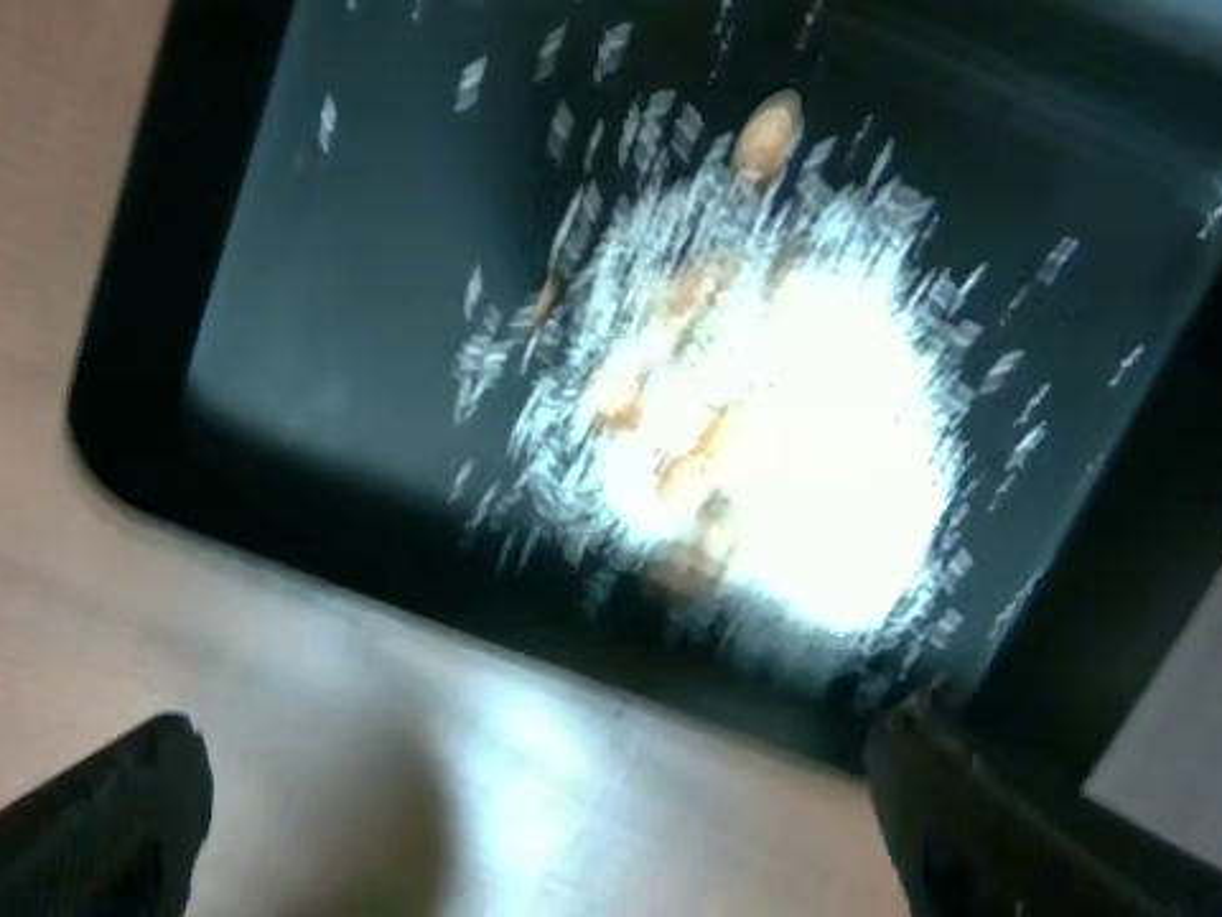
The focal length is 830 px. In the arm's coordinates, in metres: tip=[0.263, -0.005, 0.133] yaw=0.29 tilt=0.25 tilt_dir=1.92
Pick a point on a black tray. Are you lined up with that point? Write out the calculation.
Black tray: pixel (278, 327)
Where the gripper would land: (535, 474)
Offset right in the image ≈ -0.072 m
Offset up in the image ≈ 0.041 m
Image right, in the arm's axes = (cos(yaw), sin(yaw)) = (cos(0.29), sin(0.29)) = (0.958, 0.286)
Image up, in the arm's axes = (-sin(yaw), cos(yaw)) = (-0.286, 0.958)
Move = offset right × image right + offset up × image up = -0.072 × (0.958, 0.286) + 0.041 × (-0.286, 0.958) = (-0.081, 0.019) m
Goal = tip + move = (0.263, -0.005) + (-0.081, 0.019) = (0.182, 0.014) m
Length of the move = √((-0.081)² + 0.019²) = 0.083 m
Lined up (within 0.02 m)? 0.083 ≥ 0.02, so no
